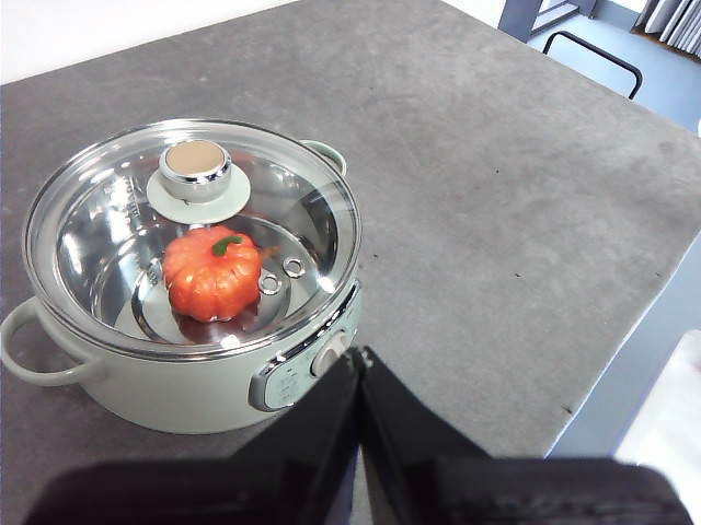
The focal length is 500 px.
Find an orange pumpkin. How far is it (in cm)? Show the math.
Position in the image: (210, 263)
Edges: (163, 277), (260, 270)
Size in the image = sqrt((260 - 163)**2 + (277 - 270)**2) = 97 px
True size ~ 7.6 cm
Depth = focal length * true size / size in the image = 500 * 7.6 / 97 = 39.2 cm
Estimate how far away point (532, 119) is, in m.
0.776
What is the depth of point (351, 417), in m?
0.108
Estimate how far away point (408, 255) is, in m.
0.566
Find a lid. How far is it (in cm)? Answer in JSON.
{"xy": [101, 229], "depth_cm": 40.8}
